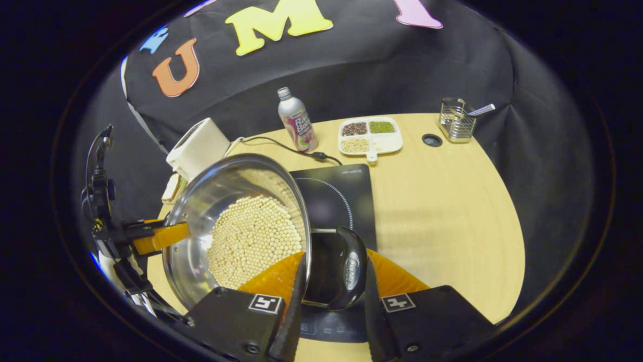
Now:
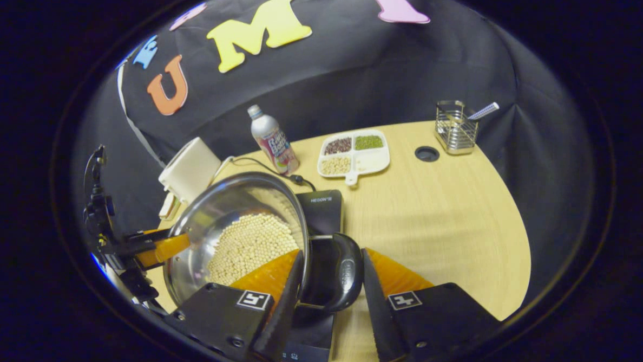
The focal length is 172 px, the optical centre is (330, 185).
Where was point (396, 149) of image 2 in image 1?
[406, 134]
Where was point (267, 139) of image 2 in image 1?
[295, 118]
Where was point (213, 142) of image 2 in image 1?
[222, 123]
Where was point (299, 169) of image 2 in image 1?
[319, 148]
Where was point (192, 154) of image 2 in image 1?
[203, 134]
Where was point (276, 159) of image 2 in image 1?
[300, 137]
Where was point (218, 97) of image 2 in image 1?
[231, 79]
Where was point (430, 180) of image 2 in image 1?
[436, 163]
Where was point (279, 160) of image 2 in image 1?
[302, 138]
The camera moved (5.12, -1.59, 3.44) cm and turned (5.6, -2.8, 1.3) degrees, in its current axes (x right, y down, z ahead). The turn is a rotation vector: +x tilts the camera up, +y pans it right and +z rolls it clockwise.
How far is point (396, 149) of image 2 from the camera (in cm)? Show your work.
In image 1: (406, 134)
Lens distortion: too large to triangulate
Estimated depth ≈ 27.5 cm
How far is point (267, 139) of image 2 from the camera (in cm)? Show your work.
In image 1: (295, 118)
Lens distortion: too large to triangulate
Estimated depth ≈ 26.2 cm
